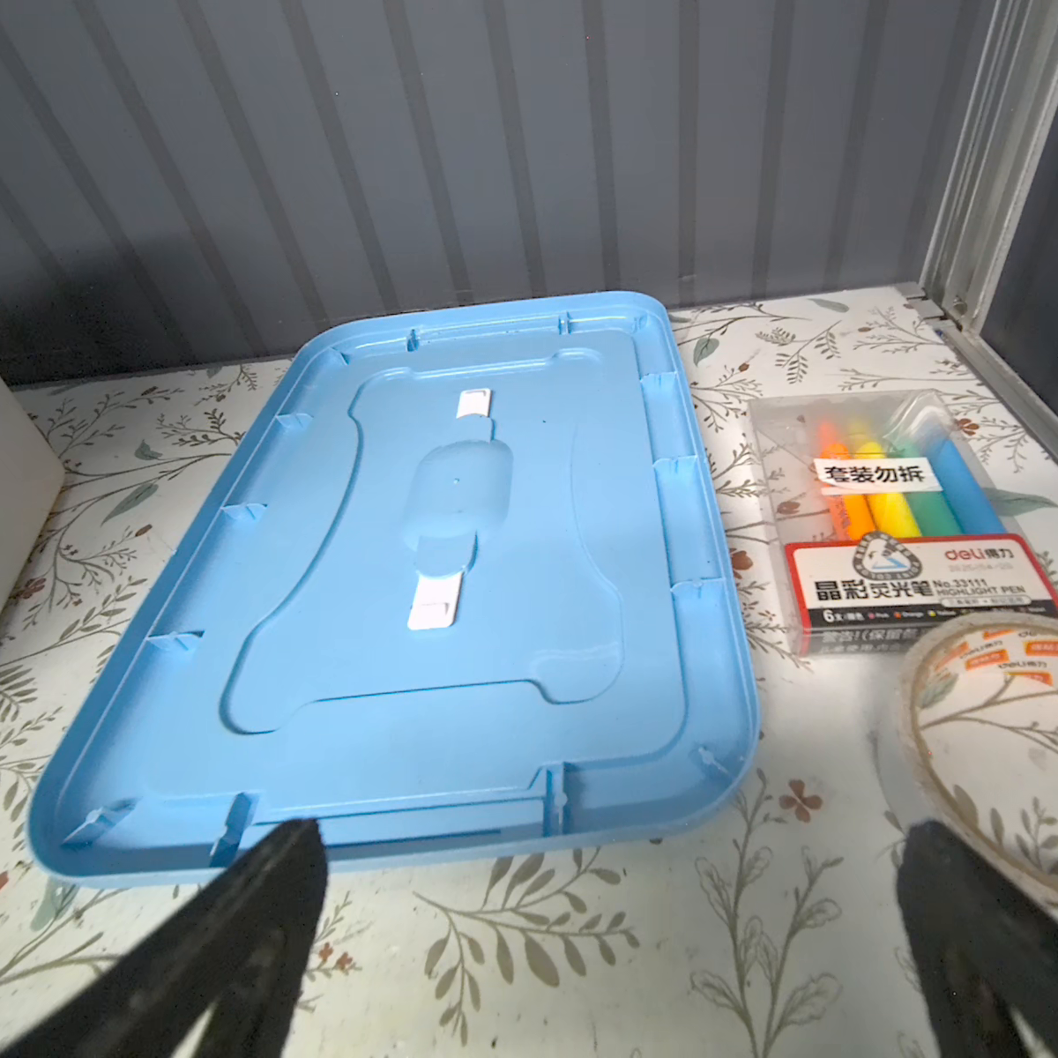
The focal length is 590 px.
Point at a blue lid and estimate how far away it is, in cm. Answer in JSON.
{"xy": [470, 465], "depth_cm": 31.2}
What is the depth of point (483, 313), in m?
0.41
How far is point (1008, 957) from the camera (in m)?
0.07
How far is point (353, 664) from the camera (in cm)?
23.4
